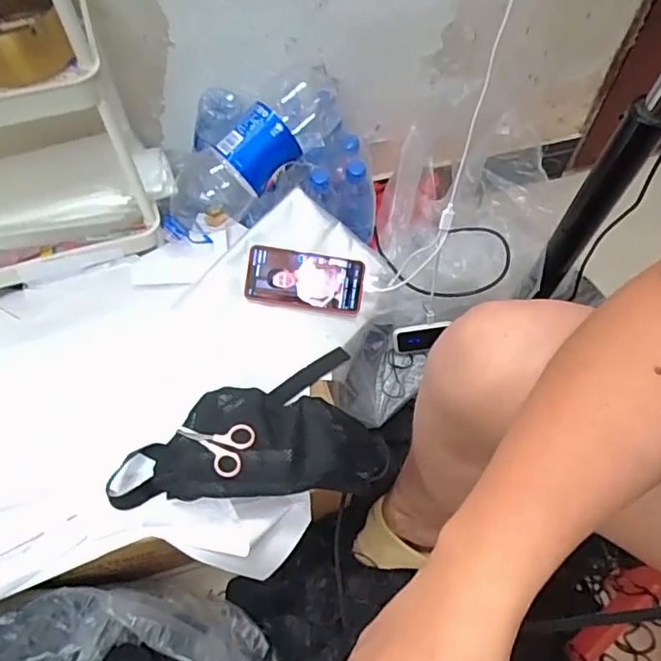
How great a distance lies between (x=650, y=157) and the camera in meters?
0.655

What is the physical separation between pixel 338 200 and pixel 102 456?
50.4cm

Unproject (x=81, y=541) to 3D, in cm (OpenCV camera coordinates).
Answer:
(-29.2, 24.7, 64.1)

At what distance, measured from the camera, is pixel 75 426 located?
29.25 inches

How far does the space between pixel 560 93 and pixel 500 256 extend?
460 mm

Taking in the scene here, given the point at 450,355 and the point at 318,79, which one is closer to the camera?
the point at 450,355

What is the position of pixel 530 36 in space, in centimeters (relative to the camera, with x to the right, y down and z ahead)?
(35.5, -52.3, 97.1)

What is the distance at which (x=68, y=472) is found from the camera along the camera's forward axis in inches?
28.14

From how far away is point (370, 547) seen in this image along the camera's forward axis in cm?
82.3

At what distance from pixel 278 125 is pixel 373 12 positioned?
0.283m

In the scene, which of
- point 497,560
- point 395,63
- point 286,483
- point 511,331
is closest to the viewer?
point 497,560

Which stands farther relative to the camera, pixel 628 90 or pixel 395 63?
pixel 628 90

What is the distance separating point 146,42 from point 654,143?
689 mm

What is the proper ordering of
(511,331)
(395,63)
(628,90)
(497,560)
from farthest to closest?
(628,90) > (395,63) > (511,331) > (497,560)

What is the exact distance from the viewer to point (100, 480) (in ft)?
2.285

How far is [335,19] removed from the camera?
33.57 inches

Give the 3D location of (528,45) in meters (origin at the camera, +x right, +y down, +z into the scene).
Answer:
(0.358, -0.515, 0.987)

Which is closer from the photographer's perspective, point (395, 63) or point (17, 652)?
point (17, 652)

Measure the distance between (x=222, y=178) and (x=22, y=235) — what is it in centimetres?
29.3

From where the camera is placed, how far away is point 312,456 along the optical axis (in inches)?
24.13

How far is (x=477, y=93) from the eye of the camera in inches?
32.72

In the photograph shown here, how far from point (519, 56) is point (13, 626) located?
1.165 meters

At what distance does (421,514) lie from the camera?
72.2 centimetres
